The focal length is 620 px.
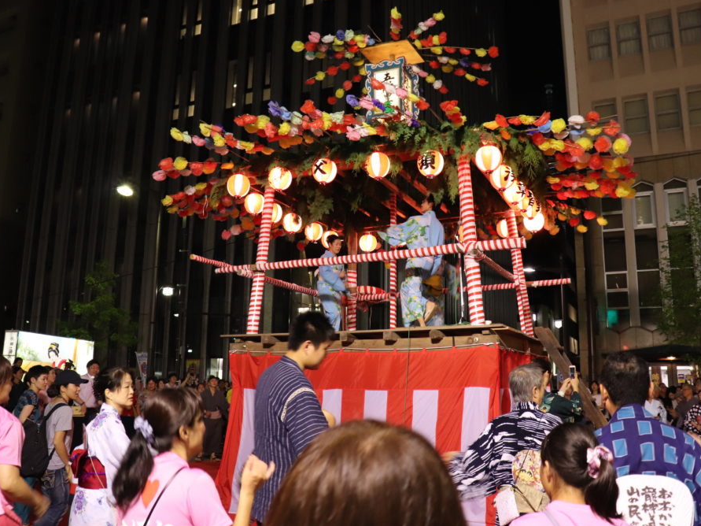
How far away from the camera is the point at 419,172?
8.58m

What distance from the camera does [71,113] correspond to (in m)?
37.0

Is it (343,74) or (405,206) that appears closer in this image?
(405,206)

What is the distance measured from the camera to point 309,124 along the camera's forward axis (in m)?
7.86

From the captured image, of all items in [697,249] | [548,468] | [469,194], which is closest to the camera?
[548,468]

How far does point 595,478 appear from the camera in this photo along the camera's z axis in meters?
2.44

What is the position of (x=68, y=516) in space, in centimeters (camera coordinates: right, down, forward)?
(-387, 348, 833)

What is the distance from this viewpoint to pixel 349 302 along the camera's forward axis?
10.4 meters

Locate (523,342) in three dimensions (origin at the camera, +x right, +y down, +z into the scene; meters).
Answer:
(2.08, 0.96, 7.50)

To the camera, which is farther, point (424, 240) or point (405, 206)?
point (405, 206)

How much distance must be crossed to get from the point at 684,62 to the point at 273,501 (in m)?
32.0

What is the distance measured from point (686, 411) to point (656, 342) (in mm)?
15165

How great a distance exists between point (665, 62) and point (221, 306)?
23.2 meters

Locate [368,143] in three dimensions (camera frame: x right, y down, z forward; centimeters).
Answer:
(24, -157, 814)

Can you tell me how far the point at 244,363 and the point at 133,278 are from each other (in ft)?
82.6

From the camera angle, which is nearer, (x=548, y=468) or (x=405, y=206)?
(x=548, y=468)

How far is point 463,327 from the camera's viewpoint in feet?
21.8

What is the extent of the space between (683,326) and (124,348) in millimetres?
24819

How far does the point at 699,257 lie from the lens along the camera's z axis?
23293mm

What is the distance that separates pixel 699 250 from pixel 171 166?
20.8 meters

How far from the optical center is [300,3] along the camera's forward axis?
30.1 meters

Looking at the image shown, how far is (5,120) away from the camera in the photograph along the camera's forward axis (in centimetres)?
3896

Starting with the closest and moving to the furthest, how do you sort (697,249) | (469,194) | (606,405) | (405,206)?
(606,405) → (469,194) → (405,206) → (697,249)
